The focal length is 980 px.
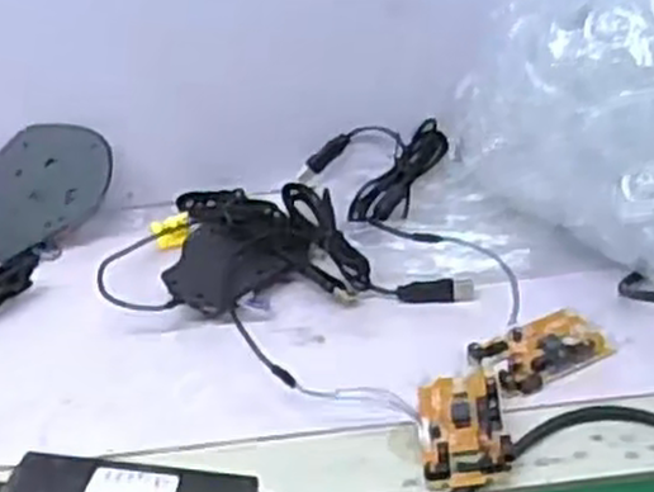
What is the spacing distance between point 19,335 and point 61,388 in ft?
0.175

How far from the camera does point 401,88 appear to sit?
70.3 centimetres

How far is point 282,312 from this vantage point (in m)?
0.603

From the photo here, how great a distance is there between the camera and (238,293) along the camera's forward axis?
60.8cm

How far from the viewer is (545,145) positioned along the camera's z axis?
1.928ft

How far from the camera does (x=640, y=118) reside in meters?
0.543

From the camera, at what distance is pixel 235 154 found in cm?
72.9

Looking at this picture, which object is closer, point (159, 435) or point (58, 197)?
point (159, 435)

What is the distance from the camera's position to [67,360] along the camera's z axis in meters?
0.585

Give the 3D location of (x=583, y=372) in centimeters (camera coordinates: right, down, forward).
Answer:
(14.1, 6.9, 54.7)

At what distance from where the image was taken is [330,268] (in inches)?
24.43

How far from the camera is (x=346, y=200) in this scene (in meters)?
0.679

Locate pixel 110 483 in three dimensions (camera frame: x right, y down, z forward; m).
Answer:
(-0.100, 0.110, 0.455)

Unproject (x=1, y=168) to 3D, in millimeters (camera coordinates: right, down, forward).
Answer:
(-222, -53, 664)

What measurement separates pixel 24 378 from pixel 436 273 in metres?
0.256

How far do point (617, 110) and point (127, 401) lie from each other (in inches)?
12.60

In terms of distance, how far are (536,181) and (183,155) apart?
0.269 metres

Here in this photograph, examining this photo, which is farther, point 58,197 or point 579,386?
point 58,197

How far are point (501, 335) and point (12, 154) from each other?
1.140 ft

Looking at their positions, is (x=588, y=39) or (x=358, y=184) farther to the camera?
(x=358, y=184)

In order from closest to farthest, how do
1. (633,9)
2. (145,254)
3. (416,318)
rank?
(633,9), (416,318), (145,254)

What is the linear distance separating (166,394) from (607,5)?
13.03 inches

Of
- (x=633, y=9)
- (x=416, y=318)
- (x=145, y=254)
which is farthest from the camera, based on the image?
(x=145, y=254)
